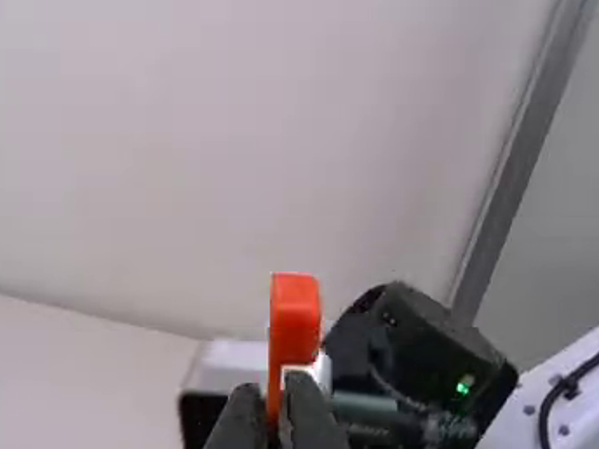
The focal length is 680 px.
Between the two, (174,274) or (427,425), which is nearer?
(427,425)

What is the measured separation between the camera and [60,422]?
2.576ft

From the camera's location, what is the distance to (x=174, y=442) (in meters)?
0.810

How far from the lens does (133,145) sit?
0.919 metres

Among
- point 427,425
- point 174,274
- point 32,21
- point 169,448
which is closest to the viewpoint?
point 427,425

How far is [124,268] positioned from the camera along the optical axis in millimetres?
988

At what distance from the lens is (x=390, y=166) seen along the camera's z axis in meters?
0.945

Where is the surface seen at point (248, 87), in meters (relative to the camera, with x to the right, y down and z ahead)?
(-0.069, -0.183, 0.896)

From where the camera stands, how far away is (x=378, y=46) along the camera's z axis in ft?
2.893

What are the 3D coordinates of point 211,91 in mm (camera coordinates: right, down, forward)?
(-118, -179, 896)

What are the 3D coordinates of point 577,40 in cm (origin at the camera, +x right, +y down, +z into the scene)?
(34.9, -23.2, 85.2)

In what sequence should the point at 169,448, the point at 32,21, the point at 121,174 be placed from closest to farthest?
the point at 169,448
the point at 32,21
the point at 121,174

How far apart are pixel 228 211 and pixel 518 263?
41.5cm

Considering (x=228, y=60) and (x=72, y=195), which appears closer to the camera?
(x=228, y=60)

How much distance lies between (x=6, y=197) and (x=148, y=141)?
0.727 ft

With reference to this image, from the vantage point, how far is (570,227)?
37.85 inches

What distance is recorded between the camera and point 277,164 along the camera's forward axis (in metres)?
0.938

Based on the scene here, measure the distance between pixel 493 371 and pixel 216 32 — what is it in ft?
2.232

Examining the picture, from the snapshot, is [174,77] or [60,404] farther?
[174,77]

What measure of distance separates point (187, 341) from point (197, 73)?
1.289 ft

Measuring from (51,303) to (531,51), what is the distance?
76.4 centimetres

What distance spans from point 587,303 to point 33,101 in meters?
0.829

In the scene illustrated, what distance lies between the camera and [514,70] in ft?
2.951
